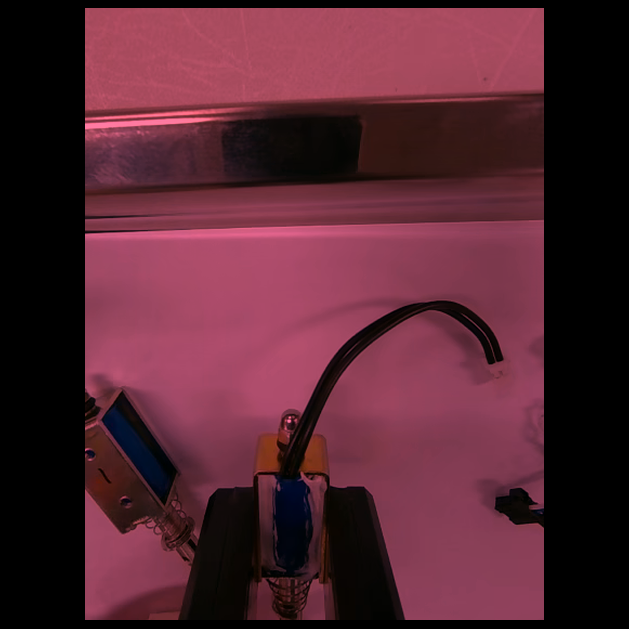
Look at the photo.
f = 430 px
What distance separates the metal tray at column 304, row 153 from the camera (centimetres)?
approximately 6.6 centimetres

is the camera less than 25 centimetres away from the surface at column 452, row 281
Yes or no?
yes

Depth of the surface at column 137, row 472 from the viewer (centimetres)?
approximately 9.7 centimetres

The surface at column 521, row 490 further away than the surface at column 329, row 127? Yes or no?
yes

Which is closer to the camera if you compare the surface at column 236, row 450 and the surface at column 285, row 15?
the surface at column 285, row 15

